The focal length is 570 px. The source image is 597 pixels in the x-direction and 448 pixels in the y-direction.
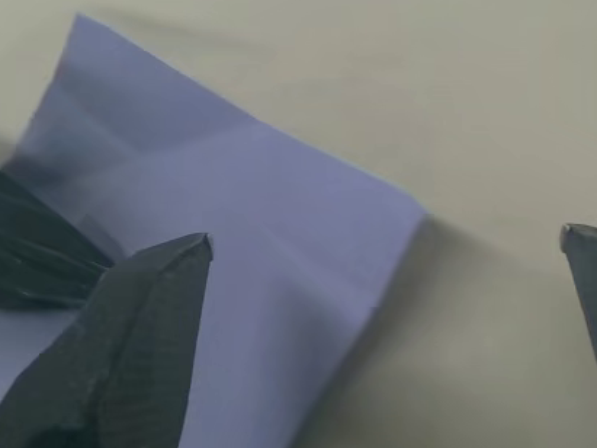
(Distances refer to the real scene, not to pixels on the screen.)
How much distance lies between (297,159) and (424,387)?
6.9 centimetres

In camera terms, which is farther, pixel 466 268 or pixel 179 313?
pixel 466 268

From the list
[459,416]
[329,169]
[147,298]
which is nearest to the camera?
[147,298]

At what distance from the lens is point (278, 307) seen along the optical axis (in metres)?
0.129

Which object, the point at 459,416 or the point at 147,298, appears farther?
the point at 459,416

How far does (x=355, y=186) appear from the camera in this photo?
0.451ft

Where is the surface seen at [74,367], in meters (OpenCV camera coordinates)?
(-0.024, 0.015, 0.064)

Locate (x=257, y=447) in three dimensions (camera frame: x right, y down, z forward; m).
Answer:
(-0.008, 0.044, 0.116)

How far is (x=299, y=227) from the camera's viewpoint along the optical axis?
138mm

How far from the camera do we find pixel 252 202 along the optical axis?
149mm

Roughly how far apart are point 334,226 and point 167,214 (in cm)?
5.4

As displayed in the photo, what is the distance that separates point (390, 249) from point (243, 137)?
0.062 m

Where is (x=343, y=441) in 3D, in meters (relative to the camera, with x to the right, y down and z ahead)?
(0.009, 0.041, 0.110)

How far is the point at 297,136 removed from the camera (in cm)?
15.7

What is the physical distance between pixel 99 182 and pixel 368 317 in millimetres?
106

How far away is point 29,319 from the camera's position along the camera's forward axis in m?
0.162

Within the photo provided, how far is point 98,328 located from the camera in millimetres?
69

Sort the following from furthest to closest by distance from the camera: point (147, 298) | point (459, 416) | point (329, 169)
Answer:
1. point (329, 169)
2. point (459, 416)
3. point (147, 298)

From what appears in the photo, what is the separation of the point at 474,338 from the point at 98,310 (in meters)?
0.071

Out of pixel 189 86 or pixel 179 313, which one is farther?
pixel 189 86

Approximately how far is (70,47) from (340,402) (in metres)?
0.189

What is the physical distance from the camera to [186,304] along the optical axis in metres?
0.089

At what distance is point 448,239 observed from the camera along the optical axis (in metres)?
0.123
